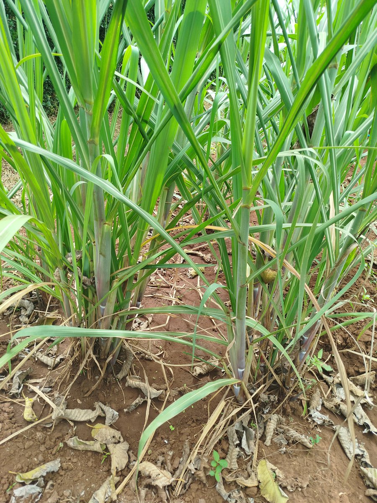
The true width of the dead leaf on ground at (86,414) is 0.032 meters.
Looking through the camera, the dead leaf on ground at (86,414) is about 0.971 meters away.
End to end, the dry fallen leaf at (38,472) spans about 0.104 meters.
The estimated length of the dead leaf on ground at (86,414) is 0.170 meters.
The depth of the dry fallen leaf at (38,472) is 0.855 meters.
The distance from the camera to the green sugarcane leaf at (182,407) is 0.715 meters.
